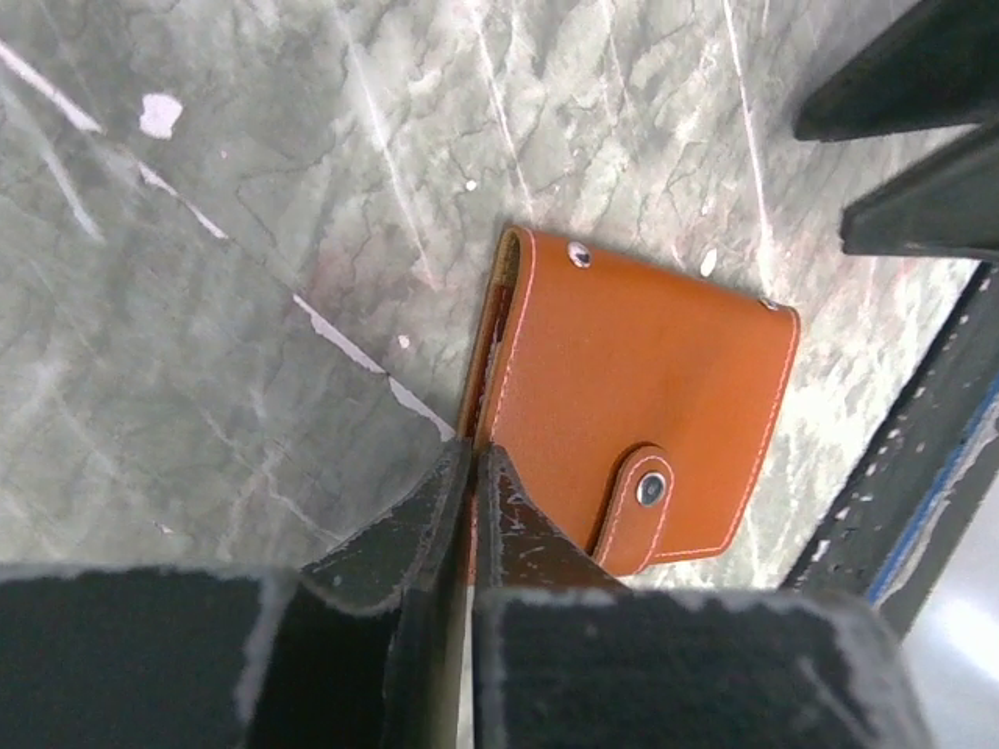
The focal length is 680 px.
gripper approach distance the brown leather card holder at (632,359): 0.028 m
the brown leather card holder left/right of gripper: Right
